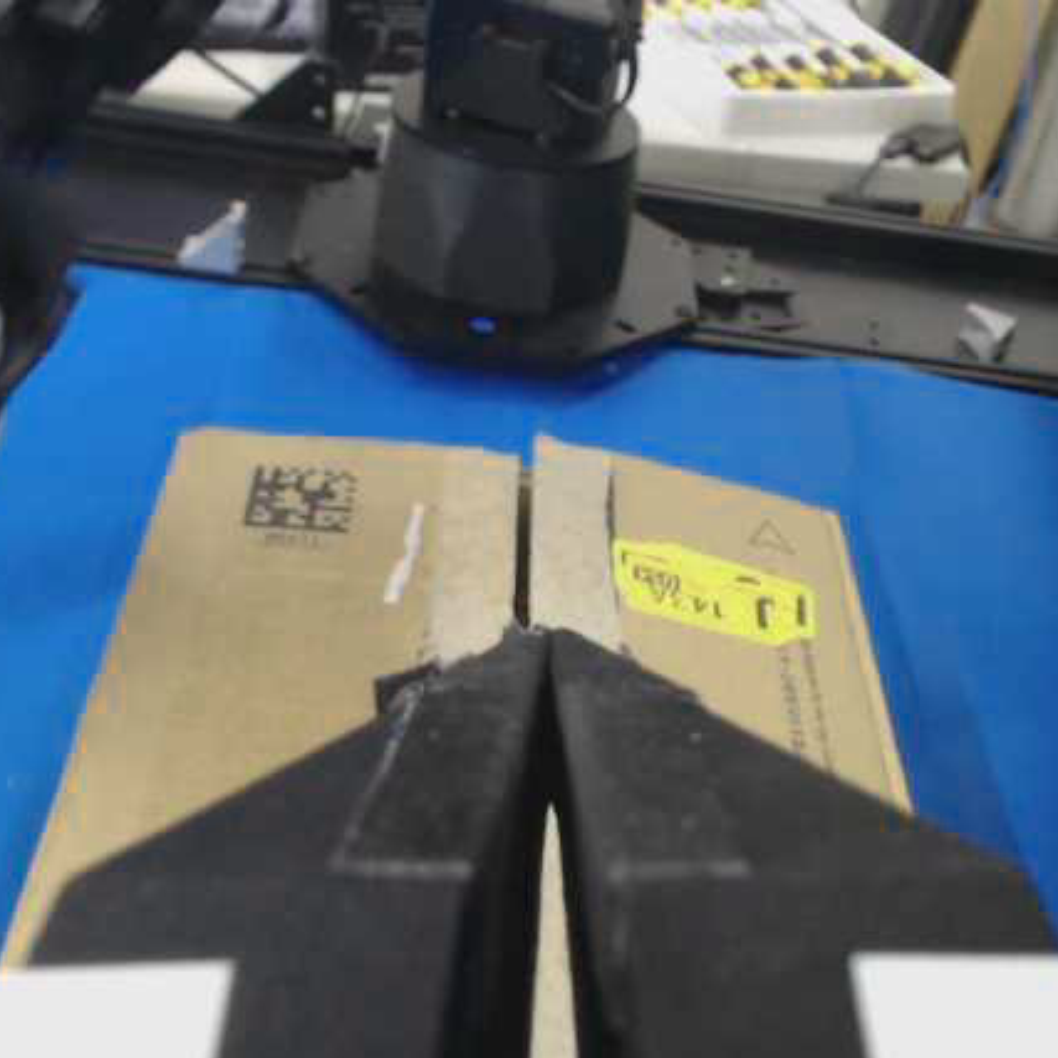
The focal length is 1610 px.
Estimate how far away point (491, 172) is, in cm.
72.7
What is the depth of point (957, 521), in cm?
71.9
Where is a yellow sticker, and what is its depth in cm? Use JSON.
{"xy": [712, 590], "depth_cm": 46.3}
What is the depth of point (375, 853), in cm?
9.8
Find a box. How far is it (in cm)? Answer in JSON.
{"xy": [244, 695], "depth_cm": 40.3}
